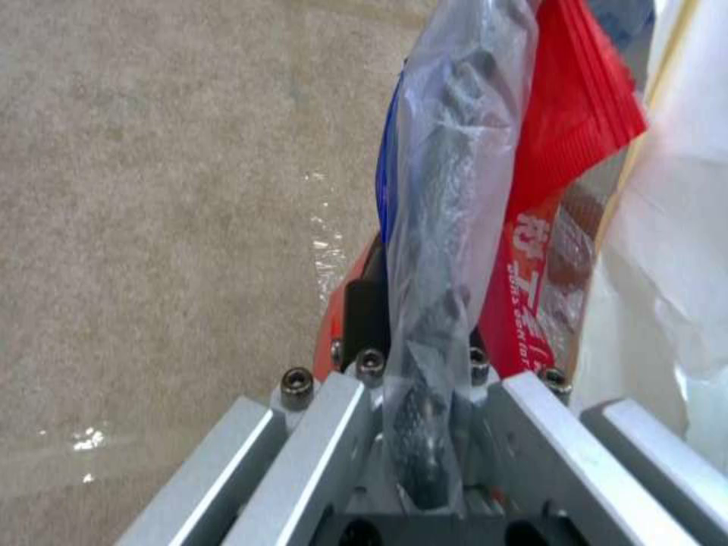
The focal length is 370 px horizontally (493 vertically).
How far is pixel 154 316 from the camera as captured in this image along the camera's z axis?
16.50 inches

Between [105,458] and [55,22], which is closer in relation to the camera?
[105,458]

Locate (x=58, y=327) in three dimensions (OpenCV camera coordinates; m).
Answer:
(-0.325, 0.043, 0.389)

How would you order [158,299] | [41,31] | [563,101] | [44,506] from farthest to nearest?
[41,31]
[158,299]
[44,506]
[563,101]

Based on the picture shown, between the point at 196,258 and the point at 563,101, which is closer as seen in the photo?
the point at 563,101

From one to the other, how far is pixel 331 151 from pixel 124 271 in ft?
1.038

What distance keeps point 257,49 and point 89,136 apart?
28.3 centimetres

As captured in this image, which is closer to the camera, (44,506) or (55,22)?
(44,506)

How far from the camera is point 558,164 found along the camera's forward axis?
0.083 metres

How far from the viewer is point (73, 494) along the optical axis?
0.340 metres

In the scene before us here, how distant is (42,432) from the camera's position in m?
0.351

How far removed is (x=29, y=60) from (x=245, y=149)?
11.89 inches

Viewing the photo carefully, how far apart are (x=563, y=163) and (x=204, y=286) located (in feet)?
1.441

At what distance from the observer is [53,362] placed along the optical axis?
1.232 feet

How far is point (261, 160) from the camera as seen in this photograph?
547mm

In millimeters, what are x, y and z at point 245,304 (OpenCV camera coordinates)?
(-146, 29, 454)

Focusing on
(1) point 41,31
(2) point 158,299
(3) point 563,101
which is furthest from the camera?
(1) point 41,31

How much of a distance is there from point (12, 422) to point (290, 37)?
57.8 centimetres

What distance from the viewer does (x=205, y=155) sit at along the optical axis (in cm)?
52.4

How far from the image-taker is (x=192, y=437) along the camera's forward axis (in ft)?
1.259

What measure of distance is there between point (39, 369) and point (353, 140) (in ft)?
1.516

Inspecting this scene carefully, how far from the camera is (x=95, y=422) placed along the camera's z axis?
36.5 cm

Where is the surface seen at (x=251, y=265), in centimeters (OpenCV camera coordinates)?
(-14.5, -0.8, 47.7)
